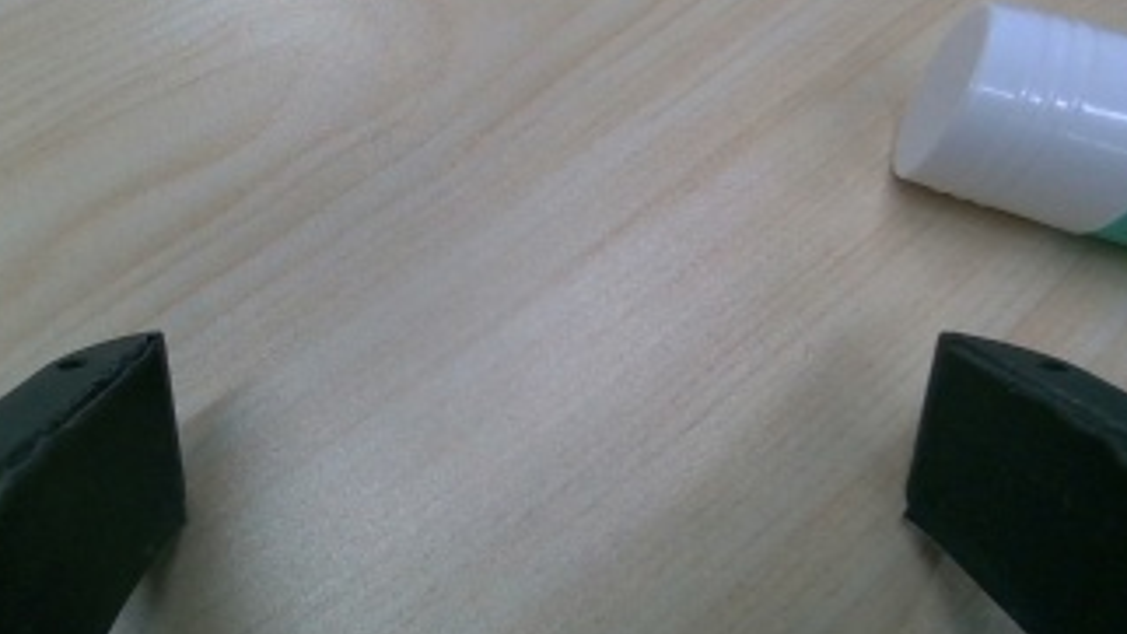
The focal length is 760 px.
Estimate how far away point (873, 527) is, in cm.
9.7
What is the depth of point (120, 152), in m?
0.124
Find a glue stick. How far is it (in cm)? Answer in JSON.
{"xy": [1062, 138], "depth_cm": 9.8}
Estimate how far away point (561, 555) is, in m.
0.096
